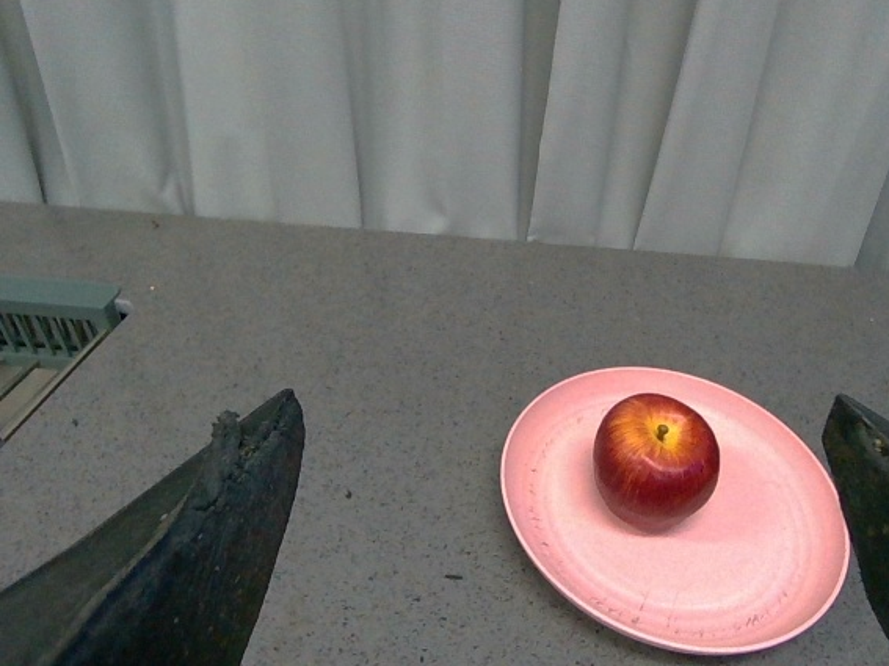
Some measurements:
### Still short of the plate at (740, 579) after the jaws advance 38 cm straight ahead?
nope

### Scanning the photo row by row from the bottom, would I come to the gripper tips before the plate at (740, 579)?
nope

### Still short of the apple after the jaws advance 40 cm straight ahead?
nope

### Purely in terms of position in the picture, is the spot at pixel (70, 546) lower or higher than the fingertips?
lower

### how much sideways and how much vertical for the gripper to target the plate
13.8 cm to the right, then 27.5 cm down

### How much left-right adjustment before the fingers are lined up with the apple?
8.4 cm to the right

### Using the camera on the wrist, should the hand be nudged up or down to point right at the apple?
down

